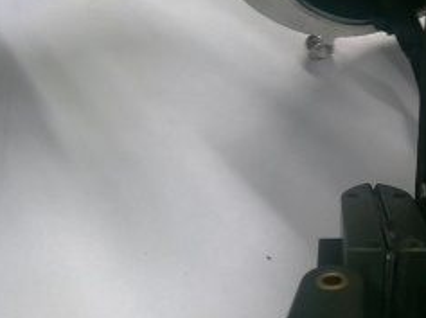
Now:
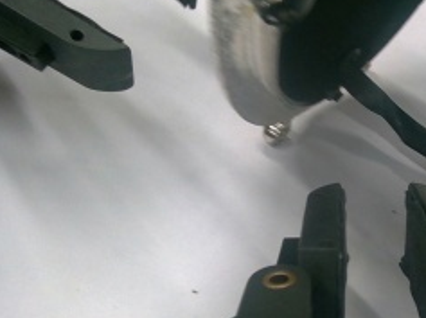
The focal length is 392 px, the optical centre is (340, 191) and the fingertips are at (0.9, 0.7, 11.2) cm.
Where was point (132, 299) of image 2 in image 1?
[204, 265]
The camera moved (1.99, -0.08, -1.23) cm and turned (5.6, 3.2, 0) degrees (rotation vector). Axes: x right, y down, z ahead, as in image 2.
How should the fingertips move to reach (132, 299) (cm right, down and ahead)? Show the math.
Match in image 1: (204, 265)
Lens distortion: small
With the camera's turn undone = (204, 265) rotated by (-5.6, -3.2, 0) degrees = (175, 308)
Disparity in x = 175 − 132 = 43 px
Pixels from centre = 175 − 340 = -165 px
Depth = (focal length × move right − pixels from centre × move ahead) ÷ disparity = (392 × 1.99 − (-165) × (-1.23)) ÷ 43 = (780.08 − 202.95) ÷ 43 = 577.13 ÷ 43 = 13.4 cm
Right of the camera = (x − centre x) × depth ÷ focal length = (132 − 340) × 13.4 ÷ 392 = -7.1 cm
Down from the camera = (y − centre y) × depth ÷ focal length = (299 − 191) × 13.4 ÷ 392 = 3.7 cm
Offset = (right, down, depth) − fingertips = (-7.1, 3.7, 13.4) − (0.9, 0.7, 11.2) = (-8.0, 3.0, 2.2) cm
Between the fingers? no
